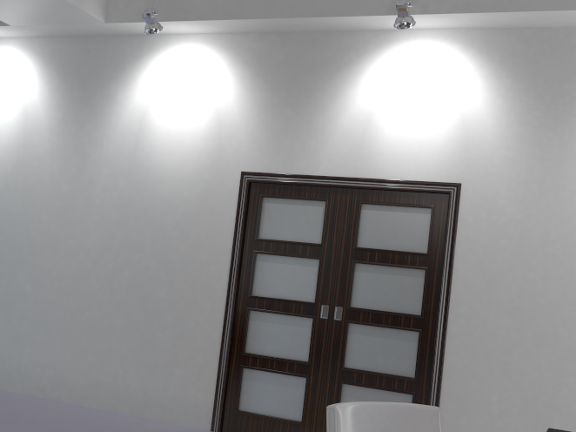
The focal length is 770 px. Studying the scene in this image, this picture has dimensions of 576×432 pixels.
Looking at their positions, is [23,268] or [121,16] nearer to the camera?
[121,16]

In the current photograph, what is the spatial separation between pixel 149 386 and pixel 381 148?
2.68 m

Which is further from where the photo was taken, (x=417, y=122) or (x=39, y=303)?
(x=39, y=303)

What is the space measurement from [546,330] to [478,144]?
4.54 feet

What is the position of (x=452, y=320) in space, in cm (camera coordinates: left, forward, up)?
(-116, 541, -74)

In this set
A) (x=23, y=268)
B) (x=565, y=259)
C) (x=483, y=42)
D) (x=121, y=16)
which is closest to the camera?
(x=565, y=259)

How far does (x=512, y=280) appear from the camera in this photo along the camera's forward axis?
5291 mm

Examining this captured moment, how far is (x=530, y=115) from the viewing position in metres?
5.39

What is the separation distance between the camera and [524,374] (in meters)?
5.18

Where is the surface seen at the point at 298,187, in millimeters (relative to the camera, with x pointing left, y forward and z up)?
(-86, 6018, 220)

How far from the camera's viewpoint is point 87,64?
6.93 metres

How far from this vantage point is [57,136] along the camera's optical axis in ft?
22.8

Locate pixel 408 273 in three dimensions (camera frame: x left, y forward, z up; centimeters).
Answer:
(-88, 561, -42)

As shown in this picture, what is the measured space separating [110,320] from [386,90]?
297 centimetres

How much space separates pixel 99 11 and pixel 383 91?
8.12 feet

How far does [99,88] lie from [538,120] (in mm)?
3737

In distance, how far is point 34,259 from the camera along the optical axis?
6890 mm

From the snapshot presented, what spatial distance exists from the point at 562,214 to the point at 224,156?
2.65 metres

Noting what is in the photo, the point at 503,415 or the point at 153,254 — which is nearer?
the point at 503,415

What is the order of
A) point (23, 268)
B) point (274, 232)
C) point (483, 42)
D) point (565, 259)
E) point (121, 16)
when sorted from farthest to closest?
point (23, 268), point (121, 16), point (274, 232), point (483, 42), point (565, 259)

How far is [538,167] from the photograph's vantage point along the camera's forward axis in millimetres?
5320

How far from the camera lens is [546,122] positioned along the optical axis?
5336 millimetres

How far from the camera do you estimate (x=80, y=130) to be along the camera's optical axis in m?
6.87
